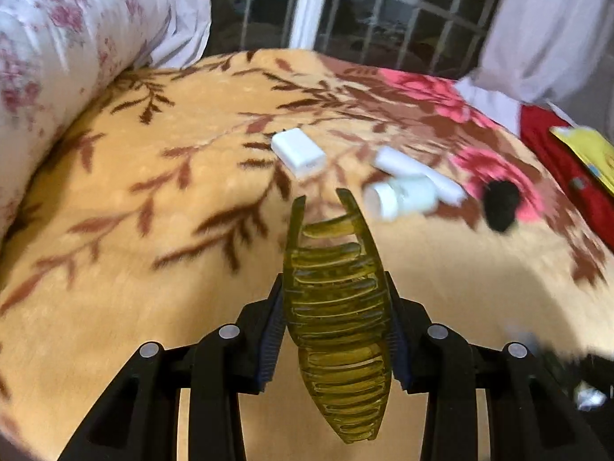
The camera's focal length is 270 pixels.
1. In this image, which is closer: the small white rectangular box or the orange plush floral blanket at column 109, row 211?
orange plush floral blanket
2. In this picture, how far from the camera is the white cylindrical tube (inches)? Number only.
11
